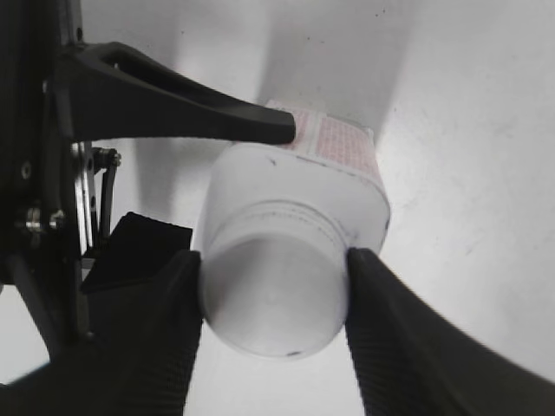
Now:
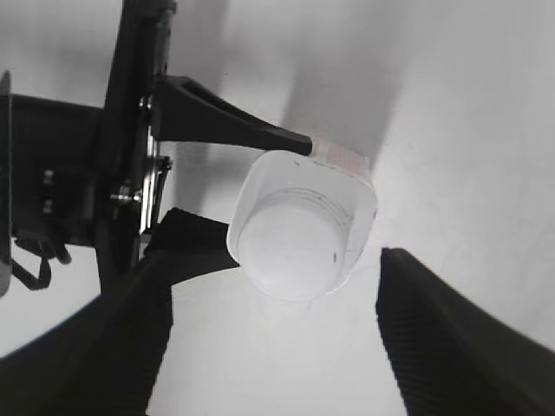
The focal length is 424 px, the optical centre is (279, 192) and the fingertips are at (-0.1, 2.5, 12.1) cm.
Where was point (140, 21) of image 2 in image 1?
out of view
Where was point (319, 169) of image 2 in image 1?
[305, 167]
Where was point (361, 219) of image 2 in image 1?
[368, 236]
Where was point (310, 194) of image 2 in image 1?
[294, 208]
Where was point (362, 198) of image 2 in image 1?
[368, 204]
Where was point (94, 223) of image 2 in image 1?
[2, 261]
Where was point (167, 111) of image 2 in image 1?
[80, 102]
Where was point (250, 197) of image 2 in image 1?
[210, 217]
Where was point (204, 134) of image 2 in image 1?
[141, 128]
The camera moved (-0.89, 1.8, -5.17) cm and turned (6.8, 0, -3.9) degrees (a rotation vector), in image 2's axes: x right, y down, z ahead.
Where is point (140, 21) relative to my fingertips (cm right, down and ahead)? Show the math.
In image 1: out of view, so can't triangulate
Depth: about 17.4 cm
Right of the camera: about -5.6 cm
Down from the camera: about -6.9 cm
From the fingertips = (right, down, depth) - fingertips = (-5.6, -6.9, 17.4) - (-0.1, 2.5, 12.1) = (-5.5, -9.4, 5.3) cm
Would the fingertips close on that exact spot? no
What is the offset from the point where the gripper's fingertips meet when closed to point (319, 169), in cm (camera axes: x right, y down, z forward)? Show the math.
In image 1: (305, 167)
Lens distortion: small
Corrected for the turn = (305, 167) rotated by (-6.8, 0, 3.9) degrees = (305, 219)
Parallax in y = 219 - 169 = 50 px
Pixels from centre = 219 - 192 = 27 px
Depth = (focal length * move down - pixels from centre * move ahead) / parallax = (424 * 1.8 - 27 * (-5.17)) / 50 = (763.2 - (-139.59)) / 50 = 902.79 / 50 = 18.1 cm
Right of the camera = (x - centre x) * depth / focal length = (319 - 279) * 18.1 / 424 = 1.7 cm
Down from the camera = (y - centre y) * depth / focal length = (169 - 192) * 18.1 / 424 = -1.0 cm
From the fingertips = (right, down, depth) - fingertips = (1.7, -1.0, 18.1) - (-0.1, 2.5, 12.1) = (1.8, -3.5, 6.0) cm
Would the fingertips close on that exact spot? no
